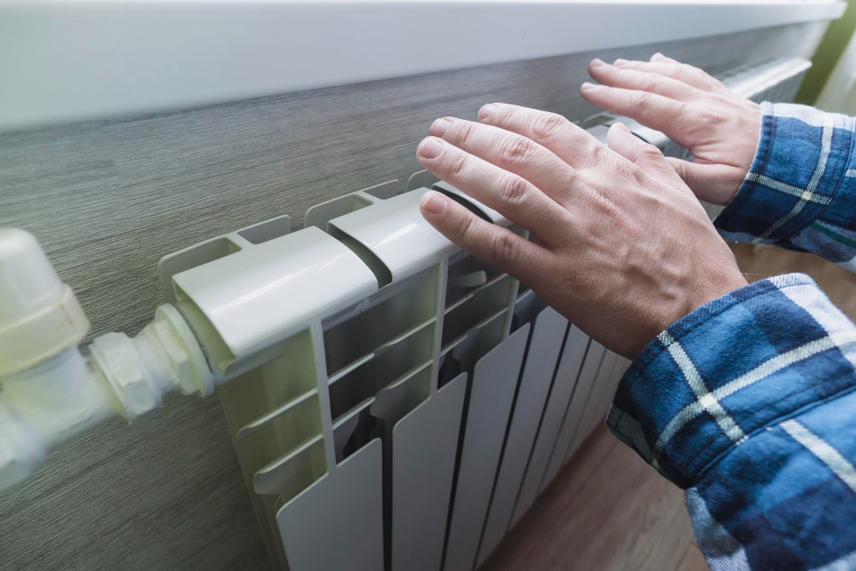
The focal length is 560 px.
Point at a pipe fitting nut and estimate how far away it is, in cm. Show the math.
Location: (126, 374)
Opposite edges: (104, 335), (147, 412)
Size in pixels = sqrt((147 - 104)^2 + (412 - 335)^2) = 88 px
Real size ≈ 3.8 cm
Distance = focal length * real size / size in pixels = 560 * 3.8 / 88 = 24.2 cm
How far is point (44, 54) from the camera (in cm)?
21.6
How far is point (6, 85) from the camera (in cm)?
21.4
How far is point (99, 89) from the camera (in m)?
0.23
